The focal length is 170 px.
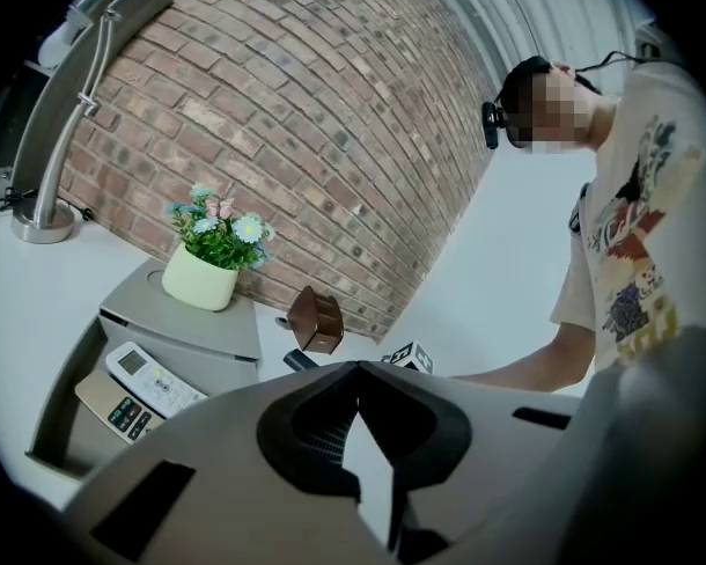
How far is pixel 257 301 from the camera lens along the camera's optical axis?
479 mm

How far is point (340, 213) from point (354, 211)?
1.90 inches

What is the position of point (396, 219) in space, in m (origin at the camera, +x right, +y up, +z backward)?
(0.160, 0.233, -0.611)

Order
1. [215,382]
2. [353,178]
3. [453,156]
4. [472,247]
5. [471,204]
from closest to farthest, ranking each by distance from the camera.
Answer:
[215,382] < [353,178] < [453,156] < [472,247] < [471,204]

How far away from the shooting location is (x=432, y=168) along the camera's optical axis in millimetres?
591

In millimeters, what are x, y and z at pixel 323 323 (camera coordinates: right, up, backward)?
(-81, -113, -471)

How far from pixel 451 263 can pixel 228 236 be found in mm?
878

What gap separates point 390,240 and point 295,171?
40.0 cm

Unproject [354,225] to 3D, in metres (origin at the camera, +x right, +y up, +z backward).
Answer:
(0.005, 0.183, -0.539)

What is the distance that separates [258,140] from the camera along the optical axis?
31.1 cm

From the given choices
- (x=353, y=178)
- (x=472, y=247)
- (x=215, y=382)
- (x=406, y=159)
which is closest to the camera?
(x=215, y=382)

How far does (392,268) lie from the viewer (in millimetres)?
708

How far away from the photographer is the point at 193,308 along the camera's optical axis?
0.23 m

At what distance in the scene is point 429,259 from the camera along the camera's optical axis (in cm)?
81.9

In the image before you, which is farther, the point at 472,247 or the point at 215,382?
the point at 472,247

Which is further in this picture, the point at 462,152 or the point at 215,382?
the point at 462,152

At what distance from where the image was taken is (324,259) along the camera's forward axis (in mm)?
538

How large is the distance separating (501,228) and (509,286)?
0.29 meters

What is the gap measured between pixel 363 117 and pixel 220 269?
544 mm

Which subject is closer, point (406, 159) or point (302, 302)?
point (302, 302)

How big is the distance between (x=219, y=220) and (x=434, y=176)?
2.480 ft

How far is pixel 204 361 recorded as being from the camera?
190 mm

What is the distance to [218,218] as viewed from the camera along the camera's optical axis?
204 millimetres
